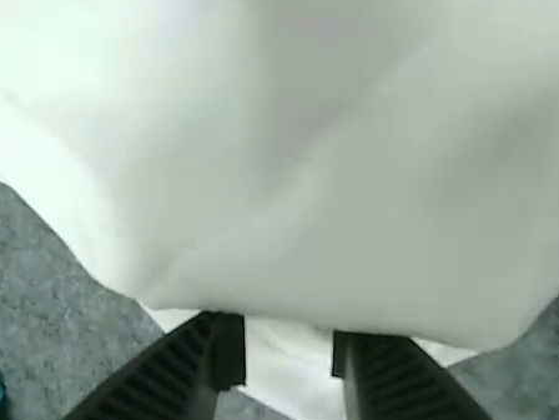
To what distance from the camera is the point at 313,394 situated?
0.140 meters

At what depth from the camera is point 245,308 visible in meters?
0.127

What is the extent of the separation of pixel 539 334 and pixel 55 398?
5.46 inches

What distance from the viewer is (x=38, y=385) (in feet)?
0.568

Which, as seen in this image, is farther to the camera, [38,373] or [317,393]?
[38,373]

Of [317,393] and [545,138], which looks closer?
[545,138]

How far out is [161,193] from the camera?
128 mm

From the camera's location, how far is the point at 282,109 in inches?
4.92

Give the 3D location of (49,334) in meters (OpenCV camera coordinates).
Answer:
(-0.069, 0.037, 0.168)

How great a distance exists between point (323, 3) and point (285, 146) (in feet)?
0.104

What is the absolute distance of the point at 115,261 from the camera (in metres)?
0.130

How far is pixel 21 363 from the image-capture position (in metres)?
0.173

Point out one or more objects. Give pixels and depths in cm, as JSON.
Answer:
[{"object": "white shirt", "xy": [291, 119], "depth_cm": 12.5}]

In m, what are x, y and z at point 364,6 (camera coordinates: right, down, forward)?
(0.018, -0.043, 0.121)

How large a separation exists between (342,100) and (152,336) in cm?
8.5

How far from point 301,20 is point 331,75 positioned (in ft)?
0.044

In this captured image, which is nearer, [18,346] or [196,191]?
[196,191]

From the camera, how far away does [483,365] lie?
13.7 centimetres
